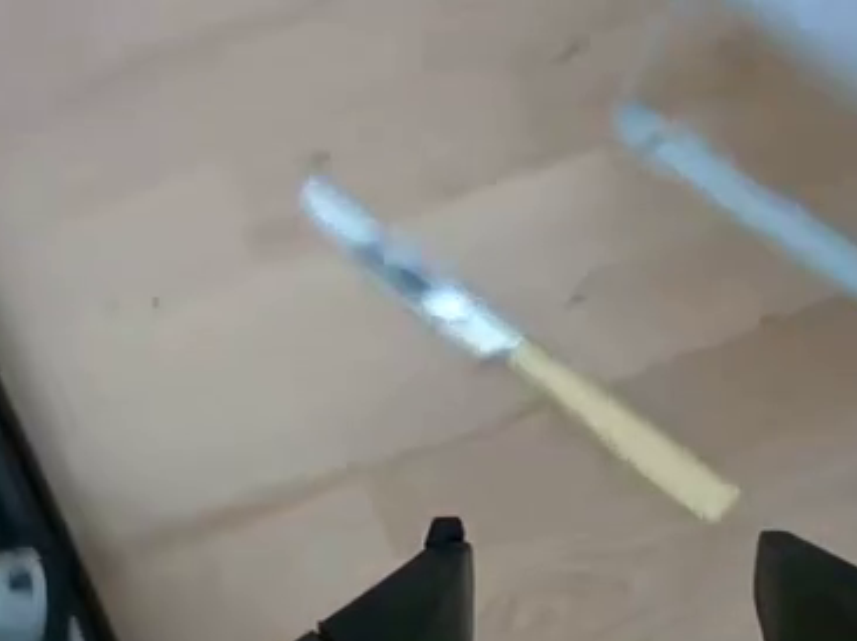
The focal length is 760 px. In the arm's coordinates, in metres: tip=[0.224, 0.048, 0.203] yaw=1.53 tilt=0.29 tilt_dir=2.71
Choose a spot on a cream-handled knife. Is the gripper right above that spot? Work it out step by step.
Cream-handled knife: pixel (410, 279)
Where the gripper would land: (509, 429)
Offset right in the picture ≈ -0.041 m
Offset up in the picture ≈ 0.062 m
Picture right, in the arm's axes = (cos(yaw), sin(yaw)) = (cos(1.53), sin(1.53)) = (0.041, 0.999)
Picture up, in the arm's axes = (-sin(yaw), cos(yaw)) = (-0.999, 0.041)
Move = offset right × picture right + offset up × picture up = -0.041 × (0.041, 0.999) + 0.062 × (-0.999, 0.041) = (-0.064, -0.038) m
New position = tip + move = (0.224, 0.048) + (-0.064, -0.038) = (0.160, 0.010) m
Length of the move = √((-0.064)² + (-0.038)²) = 0.074 m
Lined up (within 0.02 m)? 0.074 ≥ 0.02, so no
